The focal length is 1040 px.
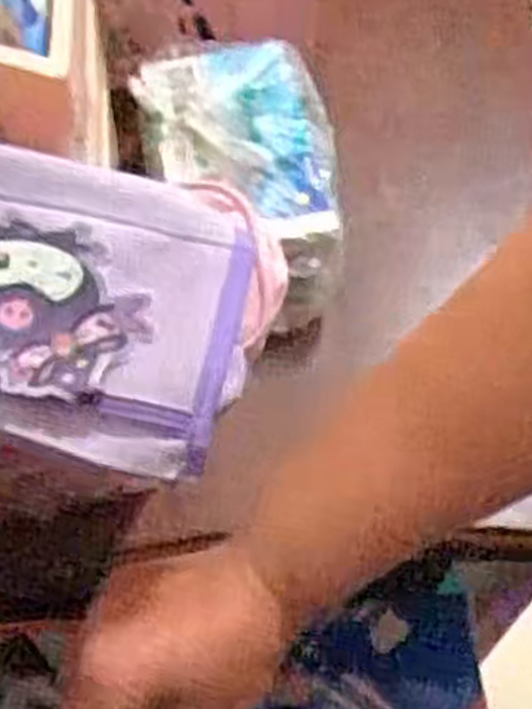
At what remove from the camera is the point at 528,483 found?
0.397 meters

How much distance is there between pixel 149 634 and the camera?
0.408 meters

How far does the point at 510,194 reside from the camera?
727 millimetres

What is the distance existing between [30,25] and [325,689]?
17.92 inches

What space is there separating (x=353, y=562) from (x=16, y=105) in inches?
9.49

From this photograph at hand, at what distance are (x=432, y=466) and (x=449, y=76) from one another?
0.465 m

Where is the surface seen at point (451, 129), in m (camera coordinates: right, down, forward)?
(0.129, -0.156, 0.750)

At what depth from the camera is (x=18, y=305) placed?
0.395 metres

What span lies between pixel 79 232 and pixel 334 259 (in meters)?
0.239

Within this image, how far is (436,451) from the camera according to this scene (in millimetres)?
400

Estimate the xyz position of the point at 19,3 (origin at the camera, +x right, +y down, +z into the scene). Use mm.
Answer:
(-107, -151, 457)

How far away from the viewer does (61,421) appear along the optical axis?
38.1 cm

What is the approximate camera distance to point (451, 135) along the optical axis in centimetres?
74.9

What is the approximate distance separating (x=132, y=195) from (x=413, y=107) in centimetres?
40.0

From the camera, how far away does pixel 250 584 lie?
41.1cm

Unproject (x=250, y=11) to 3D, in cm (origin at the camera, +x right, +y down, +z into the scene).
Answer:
(-1.2, -23.2, 72.6)

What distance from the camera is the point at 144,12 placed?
2.328 feet

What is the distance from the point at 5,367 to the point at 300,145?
1.006 feet
